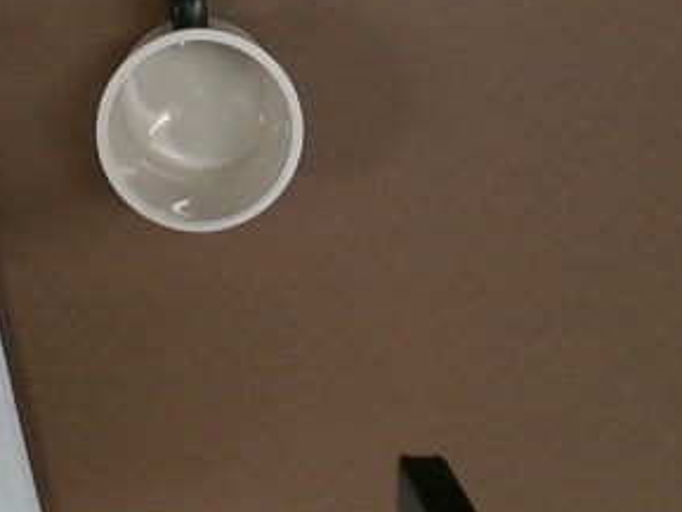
Query: depth of pixel [374, 381]
I need it in cm.
Result: 56.9
Query: Locate a mug with one point.
Result: [199, 121]
